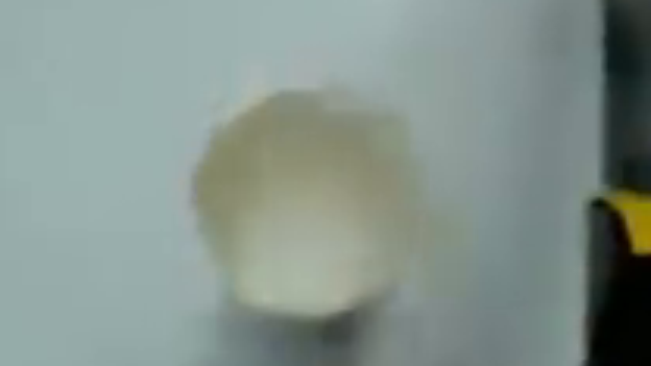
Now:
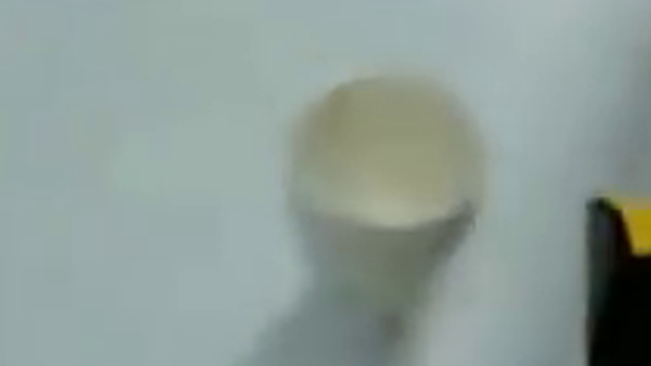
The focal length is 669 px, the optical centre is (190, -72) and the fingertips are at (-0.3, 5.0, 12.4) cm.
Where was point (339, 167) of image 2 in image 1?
[251, 224]
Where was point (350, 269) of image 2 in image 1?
[287, 323]
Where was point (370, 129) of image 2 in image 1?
[278, 165]
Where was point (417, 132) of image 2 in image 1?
[335, 158]
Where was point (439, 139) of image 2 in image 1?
[363, 162]
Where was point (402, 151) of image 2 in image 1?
[321, 188]
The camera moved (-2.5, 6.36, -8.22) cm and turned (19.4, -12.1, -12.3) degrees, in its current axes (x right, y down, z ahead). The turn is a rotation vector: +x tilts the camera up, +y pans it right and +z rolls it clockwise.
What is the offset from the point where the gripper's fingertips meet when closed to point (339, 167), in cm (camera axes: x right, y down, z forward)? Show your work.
In image 1: (251, 224)
Lens distortion: large, but it has little effect on this depth
Corrected for the turn = (251, 224) rotated by (-19.4, 12.1, 12.3) degrees = (320, 604)
Shift in y = 604 − 167 = 437 px
Pixels from centre = 604 − (-72) = 676 px
Depth = (focal length × move down − pixels from centre × move ahead) ÷ shift = (669 × 6.36 − 676 × (-8.22)) ÷ 437 = (4254.84 − (-5556.72)) ÷ 437 = 9811.56 ÷ 437 = 22.5 cm
Right of the camera ≈ 5.3 cm
Down from the camera ≈ 8.5 cm
From the fingertips = (right, down, depth) − fingertips = (5.3, 8.5, 22.5) − (-0.3, 5.0, 12.4) = (5.6, 3.5, 10.1) cm
Between the fingers? no
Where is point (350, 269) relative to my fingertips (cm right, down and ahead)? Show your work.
In image 1: (287, 323)
Lens distortion: large, but it has little effect on this depth
Corrected for the turn = (287, 323) rotated by (-19.4, 12.1, 12.3) degrees = (345, 797)
Shift in y = 797 − 269 = 528 px
Pixels from centre = 797 − (-72) = 869 px
Depth = (focal length × move down − pixels from centre × move ahead) ÷ shift = (669 × 6.36 − 869 × (-8.22)) ÷ 528 = (4254.84 − (-7143.18)) ÷ 528 = 11398.02 ÷ 528 = 21.6 cm
Right of the camera ≈ 5.8 cm
Down from the camera ≈ 12.4 cm
From the fingertips = (right, down, depth) − fingertips = (5.8, 12.4, 21.6) − (-0.3, 5.0, 12.4) = (6.1, 7.4, 9.2) cm
Between the fingers? no
